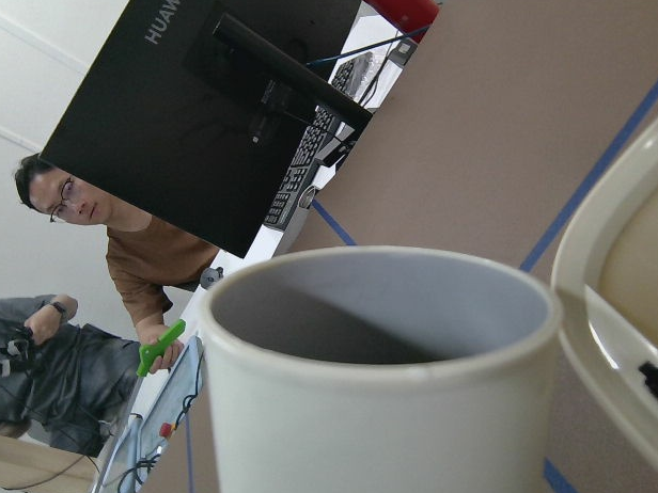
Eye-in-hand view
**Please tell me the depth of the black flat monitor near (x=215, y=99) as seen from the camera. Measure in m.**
0.749 m.

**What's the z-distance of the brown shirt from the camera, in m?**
1.578 m.

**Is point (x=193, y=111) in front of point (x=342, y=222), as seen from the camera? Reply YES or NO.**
NO.

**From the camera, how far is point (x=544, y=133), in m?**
0.408 m.

